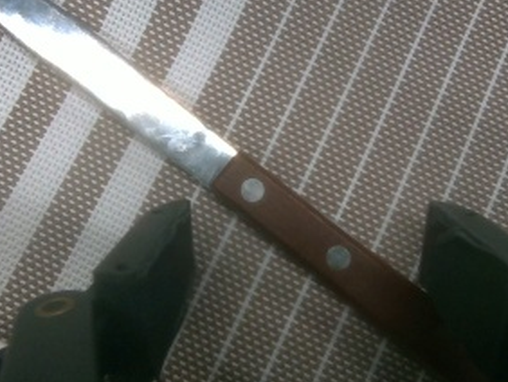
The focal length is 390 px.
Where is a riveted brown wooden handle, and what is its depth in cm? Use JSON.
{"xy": [314, 245], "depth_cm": 11.0}
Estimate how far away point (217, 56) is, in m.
0.121
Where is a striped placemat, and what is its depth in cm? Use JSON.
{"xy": [447, 92], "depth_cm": 12.3}
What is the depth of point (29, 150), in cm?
11.4
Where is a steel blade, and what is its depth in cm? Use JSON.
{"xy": [107, 72], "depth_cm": 11.5}
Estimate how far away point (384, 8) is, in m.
0.125
